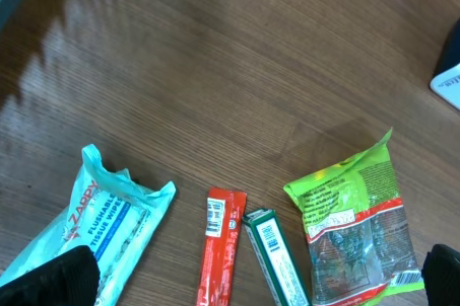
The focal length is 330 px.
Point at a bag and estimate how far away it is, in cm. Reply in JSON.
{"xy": [110, 219], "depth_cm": 24.1}
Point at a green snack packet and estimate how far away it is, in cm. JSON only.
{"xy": [346, 198], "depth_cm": 30.3}
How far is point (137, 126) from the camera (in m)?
0.285
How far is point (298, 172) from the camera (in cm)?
33.2
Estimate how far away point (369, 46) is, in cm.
37.8
